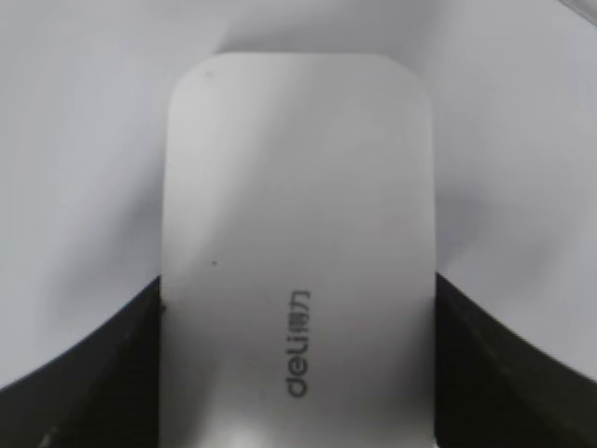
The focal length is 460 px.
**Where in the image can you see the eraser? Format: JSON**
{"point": [297, 253]}

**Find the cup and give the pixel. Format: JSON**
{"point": null}

